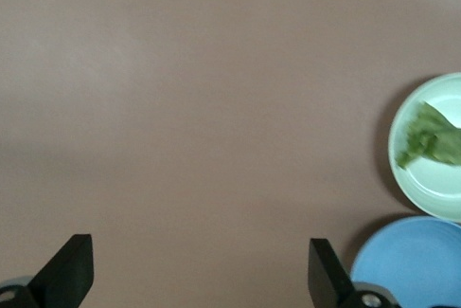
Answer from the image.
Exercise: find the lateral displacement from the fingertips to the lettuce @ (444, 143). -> Right 29.7 cm
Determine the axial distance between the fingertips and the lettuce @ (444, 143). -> 31.3 cm
